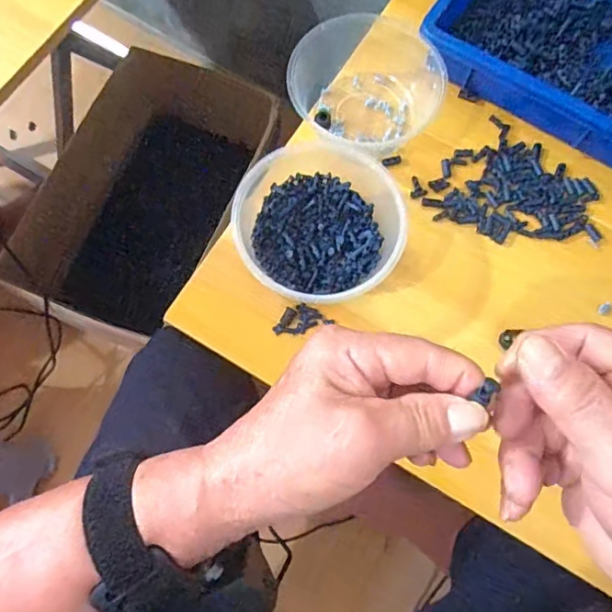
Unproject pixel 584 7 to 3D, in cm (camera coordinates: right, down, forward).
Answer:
(28.9, -30.9, 53.8)

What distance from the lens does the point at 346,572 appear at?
2.627ft

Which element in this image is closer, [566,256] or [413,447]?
[413,447]

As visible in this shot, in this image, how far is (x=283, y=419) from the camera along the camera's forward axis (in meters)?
0.216

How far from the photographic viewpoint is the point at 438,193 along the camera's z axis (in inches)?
19.56

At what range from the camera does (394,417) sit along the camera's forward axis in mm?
215

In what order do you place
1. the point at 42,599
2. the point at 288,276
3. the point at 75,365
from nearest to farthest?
1. the point at 42,599
2. the point at 288,276
3. the point at 75,365

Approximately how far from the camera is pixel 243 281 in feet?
1.589

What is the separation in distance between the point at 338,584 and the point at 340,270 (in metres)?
0.573

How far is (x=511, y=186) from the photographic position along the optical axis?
1.623 feet

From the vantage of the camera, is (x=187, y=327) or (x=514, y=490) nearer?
(x=514, y=490)

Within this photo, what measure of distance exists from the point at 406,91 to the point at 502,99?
0.095m

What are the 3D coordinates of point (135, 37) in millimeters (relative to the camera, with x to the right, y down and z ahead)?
(-365, -576, 1110)

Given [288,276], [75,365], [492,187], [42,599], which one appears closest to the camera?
[42,599]

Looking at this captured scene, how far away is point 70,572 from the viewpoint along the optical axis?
0.216 metres

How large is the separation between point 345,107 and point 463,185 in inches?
5.66

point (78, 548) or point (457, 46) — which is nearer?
point (78, 548)

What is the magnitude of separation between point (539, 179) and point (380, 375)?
0.364m

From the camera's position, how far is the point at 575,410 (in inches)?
7.66

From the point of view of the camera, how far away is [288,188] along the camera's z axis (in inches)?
18.52

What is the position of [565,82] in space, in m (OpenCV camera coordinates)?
(0.256, -0.220, 0.511)

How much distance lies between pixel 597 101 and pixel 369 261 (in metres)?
0.277

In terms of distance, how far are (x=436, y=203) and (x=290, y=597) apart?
0.648 m
